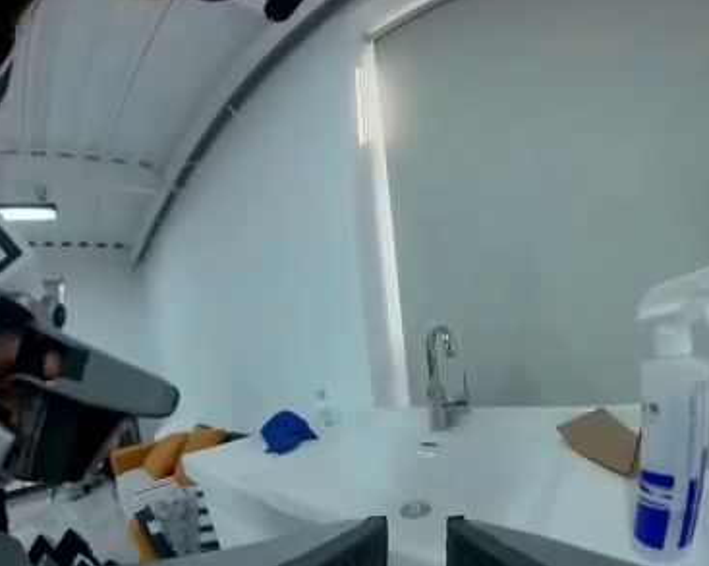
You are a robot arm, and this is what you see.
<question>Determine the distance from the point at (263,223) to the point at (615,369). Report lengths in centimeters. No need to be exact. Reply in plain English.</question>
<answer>Roughly 153 cm.</answer>
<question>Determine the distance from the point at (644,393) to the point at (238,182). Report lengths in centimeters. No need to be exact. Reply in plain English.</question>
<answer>Roughly 199 cm.</answer>
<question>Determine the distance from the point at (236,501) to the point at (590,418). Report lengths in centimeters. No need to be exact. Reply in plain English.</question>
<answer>Roughly 69 cm.</answer>
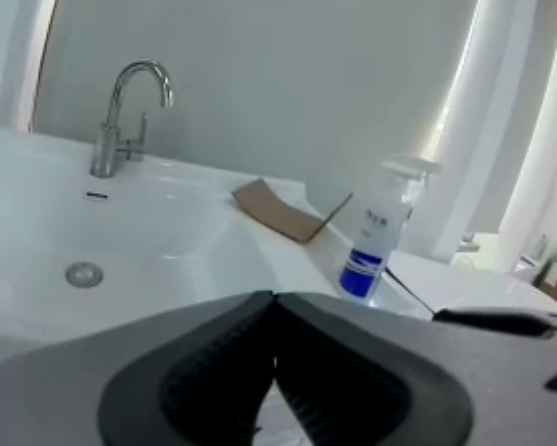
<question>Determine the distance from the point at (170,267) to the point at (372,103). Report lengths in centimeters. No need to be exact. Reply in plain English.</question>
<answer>Roughly 90 cm.</answer>
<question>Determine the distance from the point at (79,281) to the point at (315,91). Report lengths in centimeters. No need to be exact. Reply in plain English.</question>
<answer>Roughly 85 cm.</answer>
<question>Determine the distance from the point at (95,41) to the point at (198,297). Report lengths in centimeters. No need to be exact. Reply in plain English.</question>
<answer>Roughly 69 cm.</answer>
